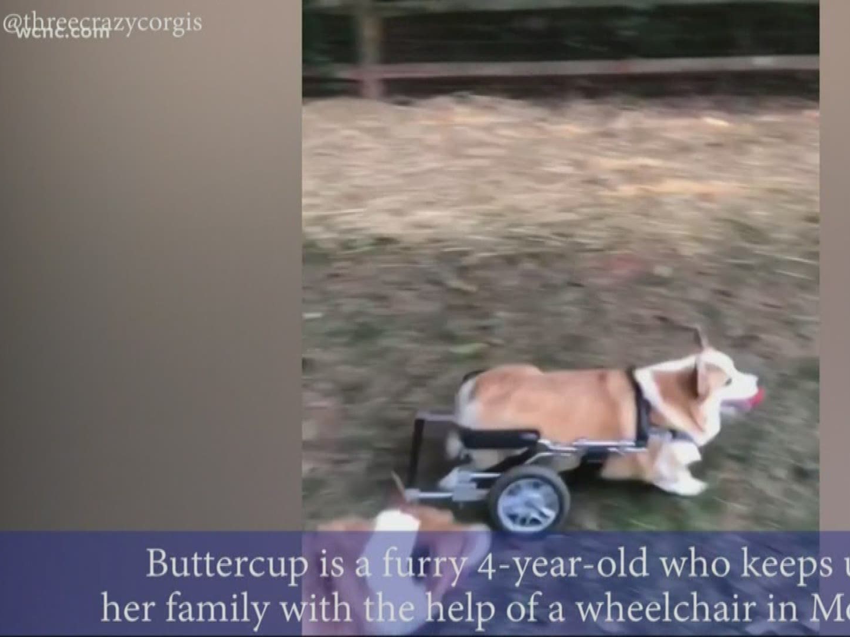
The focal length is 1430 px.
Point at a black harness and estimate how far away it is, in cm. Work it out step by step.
Location: (640, 410)
Edge pixels: (633, 365), (646, 446)
Apparent size = √((646 − 633)² + (446 − 365)²) = 82 px
Real size ≈ 17.8 cm
Depth = focal length × real size ÷ apparent size = 1430 × 17.8 ÷ 82 = 310.4 cm
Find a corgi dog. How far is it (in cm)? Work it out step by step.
Location: (610, 411)
Edge pixels: (455, 419), (757, 405)
Apparent size = √((757 − 455)² + (419 − 405)²) = 302 px
Real size ≈ 66.1 cm
Depth = focal length × real size ÷ apparent size = 1430 × 66.1 ÷ 302 = 313.0 cm
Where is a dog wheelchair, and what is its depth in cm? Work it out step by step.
Location: (520, 473)
Edge pixels: (405, 484), (645, 448)
Apparent size = √((645 − 405)² + (484 − 448)²) = 243 px
Real size ≈ 53.1 cm
Depth = focal length × real size ÷ apparent size = 1430 × 53.1 ÷ 243 = 312.5 cm
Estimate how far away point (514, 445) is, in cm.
311.7
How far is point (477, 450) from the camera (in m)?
3.122
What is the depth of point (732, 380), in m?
3.138
